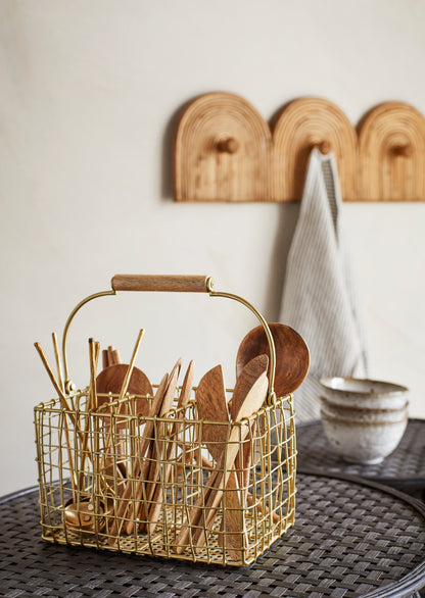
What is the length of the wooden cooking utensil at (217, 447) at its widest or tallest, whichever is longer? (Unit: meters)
0.193 meters
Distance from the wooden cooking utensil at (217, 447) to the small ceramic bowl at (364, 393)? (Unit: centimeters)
49.3 centimeters
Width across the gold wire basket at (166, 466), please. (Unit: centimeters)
27.6 centimeters
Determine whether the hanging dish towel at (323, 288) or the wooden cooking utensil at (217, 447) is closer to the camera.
the wooden cooking utensil
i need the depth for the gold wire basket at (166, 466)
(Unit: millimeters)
1104 millimeters
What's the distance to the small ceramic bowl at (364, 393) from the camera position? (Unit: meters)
1.527 meters
